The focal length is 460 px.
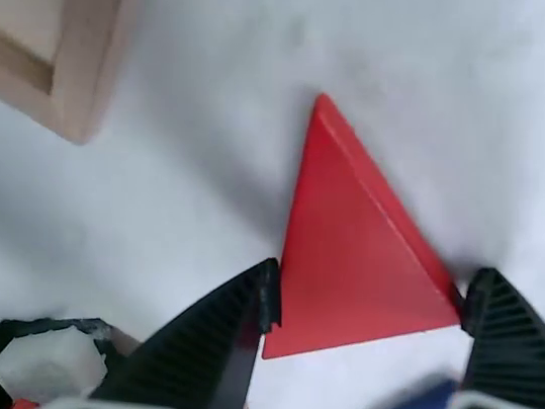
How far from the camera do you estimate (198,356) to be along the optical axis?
0.093 m

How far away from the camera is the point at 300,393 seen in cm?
18.1

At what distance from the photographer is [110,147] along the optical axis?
12.8 cm

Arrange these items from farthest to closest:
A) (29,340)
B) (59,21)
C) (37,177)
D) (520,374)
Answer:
1. (29,340)
2. (37,177)
3. (59,21)
4. (520,374)

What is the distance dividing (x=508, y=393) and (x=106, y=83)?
0.351ft

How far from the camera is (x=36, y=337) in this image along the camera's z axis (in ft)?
0.617

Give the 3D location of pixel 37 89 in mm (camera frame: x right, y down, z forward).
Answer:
(-59, -29, 118)

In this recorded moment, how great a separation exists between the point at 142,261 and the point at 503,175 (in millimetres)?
113

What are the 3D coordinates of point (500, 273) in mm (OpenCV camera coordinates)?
(57, 17, 114)

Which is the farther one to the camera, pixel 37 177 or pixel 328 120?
pixel 37 177

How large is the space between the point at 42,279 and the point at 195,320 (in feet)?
0.343

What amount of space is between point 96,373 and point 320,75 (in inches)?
6.26

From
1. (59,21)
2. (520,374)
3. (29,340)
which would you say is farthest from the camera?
(29,340)

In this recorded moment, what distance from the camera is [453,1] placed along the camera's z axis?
84 mm

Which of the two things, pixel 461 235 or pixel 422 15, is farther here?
pixel 461 235

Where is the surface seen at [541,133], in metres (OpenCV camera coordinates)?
(0.056, -0.015, 0.095)

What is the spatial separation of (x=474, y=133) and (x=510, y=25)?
23mm

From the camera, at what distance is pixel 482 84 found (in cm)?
9.2

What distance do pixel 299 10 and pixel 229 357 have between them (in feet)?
0.235

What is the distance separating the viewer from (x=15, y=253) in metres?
0.173

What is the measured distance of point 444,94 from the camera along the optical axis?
95 millimetres

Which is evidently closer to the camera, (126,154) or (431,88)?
(431,88)

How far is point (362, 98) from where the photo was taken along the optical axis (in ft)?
0.330
